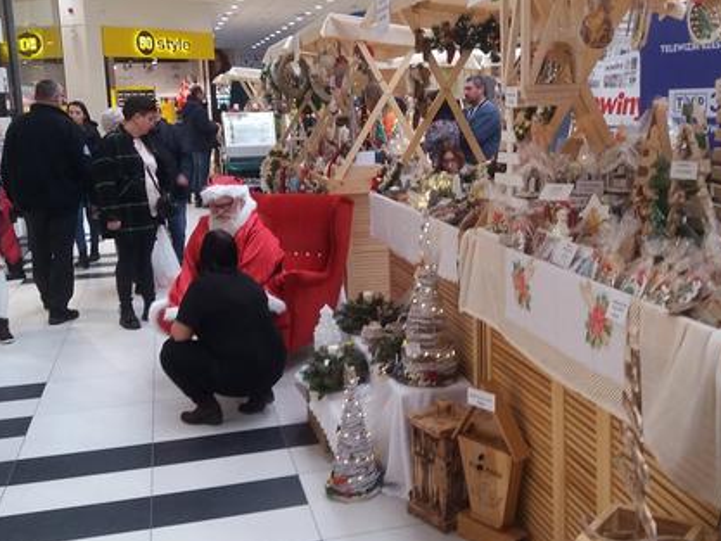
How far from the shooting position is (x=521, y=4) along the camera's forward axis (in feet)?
8.85

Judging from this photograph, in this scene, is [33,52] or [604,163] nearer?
[604,163]

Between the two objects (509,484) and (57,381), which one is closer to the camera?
(509,484)

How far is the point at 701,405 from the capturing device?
5.44ft

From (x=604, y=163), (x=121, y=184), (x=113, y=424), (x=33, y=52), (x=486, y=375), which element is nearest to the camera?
(x=604, y=163)

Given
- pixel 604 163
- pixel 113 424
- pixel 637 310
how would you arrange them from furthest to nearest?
pixel 113 424 > pixel 604 163 > pixel 637 310

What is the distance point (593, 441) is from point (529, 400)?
44 centimetres

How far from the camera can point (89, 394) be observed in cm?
458

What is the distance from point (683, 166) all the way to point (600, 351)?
1.93 ft

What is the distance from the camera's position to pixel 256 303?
3.86 metres

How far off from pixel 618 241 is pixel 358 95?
3721 mm

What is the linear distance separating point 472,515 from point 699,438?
1.34 m

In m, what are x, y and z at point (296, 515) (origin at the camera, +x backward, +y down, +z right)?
(-3.15, 0.91, -0.24)

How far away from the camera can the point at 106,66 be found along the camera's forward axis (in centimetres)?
1684

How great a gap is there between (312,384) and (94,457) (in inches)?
40.4

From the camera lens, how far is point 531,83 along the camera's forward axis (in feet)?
9.21

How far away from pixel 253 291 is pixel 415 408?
3.45 ft

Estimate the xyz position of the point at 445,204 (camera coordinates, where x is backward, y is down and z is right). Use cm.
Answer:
(-361, -28, 37)

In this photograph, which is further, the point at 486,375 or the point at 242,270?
the point at 242,270

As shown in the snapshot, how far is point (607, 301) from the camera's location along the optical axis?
2056 mm

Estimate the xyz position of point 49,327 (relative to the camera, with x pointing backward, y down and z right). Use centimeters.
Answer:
(-595, 40, -216)

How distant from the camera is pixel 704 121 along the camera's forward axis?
2.34 metres

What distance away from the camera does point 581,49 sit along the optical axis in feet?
9.68
